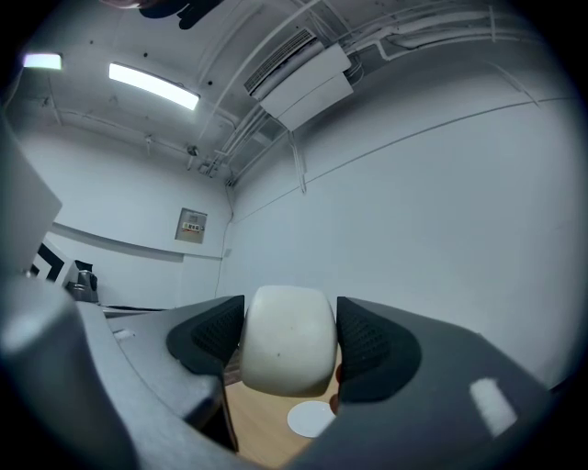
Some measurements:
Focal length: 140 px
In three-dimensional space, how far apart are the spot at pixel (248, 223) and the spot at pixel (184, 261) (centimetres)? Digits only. 114
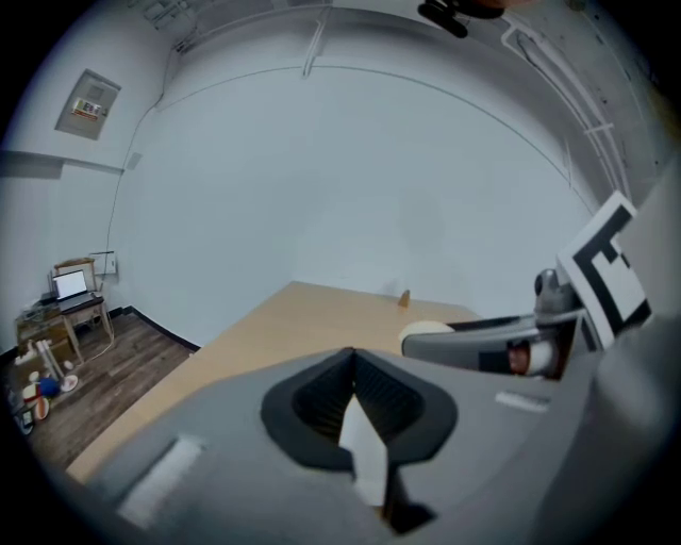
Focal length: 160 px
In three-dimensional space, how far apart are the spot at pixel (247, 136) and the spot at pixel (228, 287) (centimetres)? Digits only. 85
